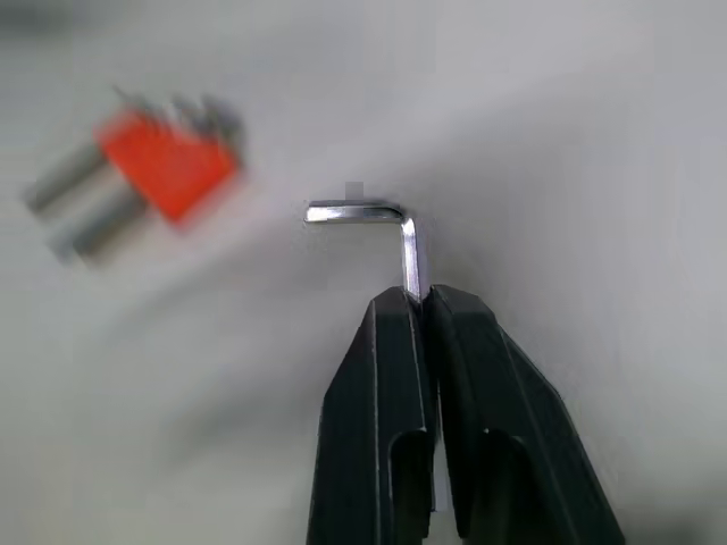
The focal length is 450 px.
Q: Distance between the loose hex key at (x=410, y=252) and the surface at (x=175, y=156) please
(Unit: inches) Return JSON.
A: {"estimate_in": 3.1}
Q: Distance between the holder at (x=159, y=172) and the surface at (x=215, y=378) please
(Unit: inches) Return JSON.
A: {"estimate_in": 2.7}
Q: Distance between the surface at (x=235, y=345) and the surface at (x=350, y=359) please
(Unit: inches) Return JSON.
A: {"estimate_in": 1.8}
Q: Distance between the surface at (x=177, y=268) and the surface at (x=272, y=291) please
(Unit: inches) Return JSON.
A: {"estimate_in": 1.1}
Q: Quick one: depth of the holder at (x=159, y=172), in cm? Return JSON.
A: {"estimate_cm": 13.2}
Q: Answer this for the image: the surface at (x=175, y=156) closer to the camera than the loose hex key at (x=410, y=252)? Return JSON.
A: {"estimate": false}
